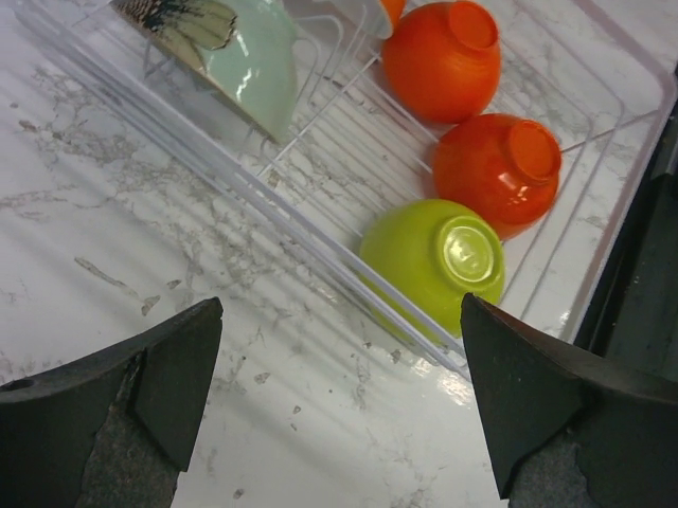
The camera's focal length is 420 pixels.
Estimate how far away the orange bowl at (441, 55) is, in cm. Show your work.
Actual span ~ 9.7 cm
Edges: (384, 67), (500, 57)
Span in the image = sqrt((500 - 384)**2 + (67 - 57)**2) = 116 px
Depth = focal length * actual span / span in the image = 420 * 9.7 / 116 = 35.1 cm
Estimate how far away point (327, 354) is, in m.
0.309
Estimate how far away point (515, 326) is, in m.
0.111
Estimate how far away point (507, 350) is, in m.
0.107
